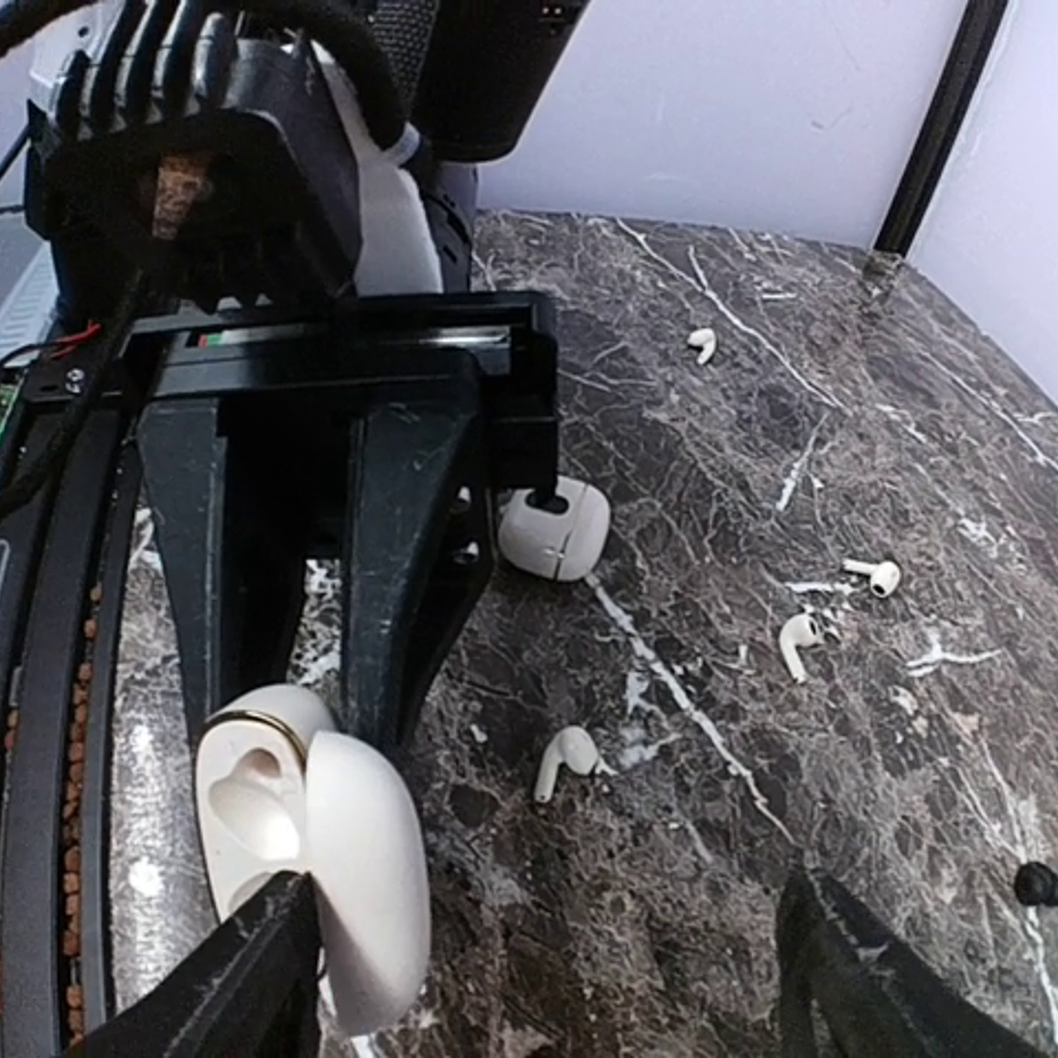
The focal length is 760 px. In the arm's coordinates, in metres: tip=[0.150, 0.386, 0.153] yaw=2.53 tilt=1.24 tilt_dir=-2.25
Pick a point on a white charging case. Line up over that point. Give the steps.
White charging case: at (300, 799)
Spot straight below the gripper: (457, 1034)
Gap right in the image ~ -0.036 m
Gap up in the image ~ 0.016 m
Image right, in the arm's axes = (cos(yaw), sin(yaw)) = (cos(2.53), sin(2.53)) = (-0.819, 0.574)
Image up, in the arm's axes = (-sin(yaw), cos(yaw)) = (-0.574, -0.819)
Move = gap right * image right + gap up * image up = -0.036 * (-0.819, 0.574) + 0.016 * (-0.574, -0.819) = (0.020, -0.034) m
Goal = tip + move = (0.150, 0.386) + (0.020, -0.034) = (0.170, 0.352) m
Distance to move = sqrt(0.020**2 + (-0.034)**2) = 0.039 m
Lined up before the move (within 0.02 m)? 0.039 >= 0.02, so no
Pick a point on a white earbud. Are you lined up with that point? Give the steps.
White earbud: at (571, 750)
Spot straight below the gripper: (457, 1034)
Gap right in the image ~ 0.034 m
Gap up in the image ~ 0.100 m
Image right, in the arm's axes = (cos(yaw), sin(yaw)) = (cos(2.53), sin(2.53)) = (-0.819, 0.574)
Image up, in the arm's axes = (-sin(yaw), cos(yaw)) = (-0.574, -0.819)
Move = gap right * image right + gap up * image up = 0.034 * (-0.819, 0.574) + 0.100 * (-0.574, -0.819) = (-0.085, -0.062) m
Goal = tip + move = (0.150, 0.386) + (-0.085, -0.062) = (0.065, 0.324) m
Distance to move = sqrt((-0.085)**2 + (-0.062)**2) = 0.105 m
Lined up (within 0.02 m)? 0.105 >= 0.02, so no
